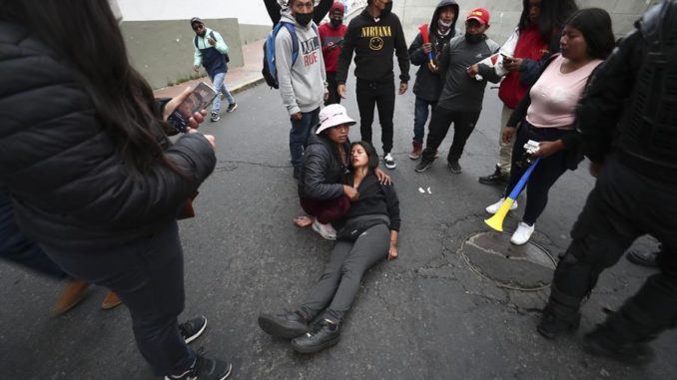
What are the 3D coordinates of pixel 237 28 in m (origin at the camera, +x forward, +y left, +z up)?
(9.88, 3.28, 5.24)

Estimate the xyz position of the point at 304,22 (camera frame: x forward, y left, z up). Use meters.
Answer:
(3.00, 0.34, 1.65)

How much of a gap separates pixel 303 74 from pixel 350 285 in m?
2.23

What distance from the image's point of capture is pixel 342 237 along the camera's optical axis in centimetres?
238

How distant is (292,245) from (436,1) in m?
15.8

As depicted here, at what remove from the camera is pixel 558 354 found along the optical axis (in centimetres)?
180

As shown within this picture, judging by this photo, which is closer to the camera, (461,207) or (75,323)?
(75,323)

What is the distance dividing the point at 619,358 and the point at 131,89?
2.59 m

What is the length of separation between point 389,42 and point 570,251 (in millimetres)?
2738

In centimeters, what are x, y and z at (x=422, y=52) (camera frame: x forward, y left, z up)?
(372, -103, 168)

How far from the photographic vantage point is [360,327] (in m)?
1.95

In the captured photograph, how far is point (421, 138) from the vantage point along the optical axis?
4082 mm

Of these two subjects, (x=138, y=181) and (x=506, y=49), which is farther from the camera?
(x=506, y=49)

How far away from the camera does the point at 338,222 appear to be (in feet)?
8.39

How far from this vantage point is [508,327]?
77.2 inches

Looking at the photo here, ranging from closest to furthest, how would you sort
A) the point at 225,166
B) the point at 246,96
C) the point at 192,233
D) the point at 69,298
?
the point at 69,298
the point at 192,233
the point at 225,166
the point at 246,96

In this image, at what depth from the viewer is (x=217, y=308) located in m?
2.08

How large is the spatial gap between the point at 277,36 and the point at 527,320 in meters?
3.10

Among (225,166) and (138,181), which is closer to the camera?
(138,181)

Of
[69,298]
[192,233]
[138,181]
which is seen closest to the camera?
[138,181]

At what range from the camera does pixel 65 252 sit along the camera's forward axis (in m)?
1.01

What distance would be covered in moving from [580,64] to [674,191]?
1219 millimetres

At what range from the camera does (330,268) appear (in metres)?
2.17
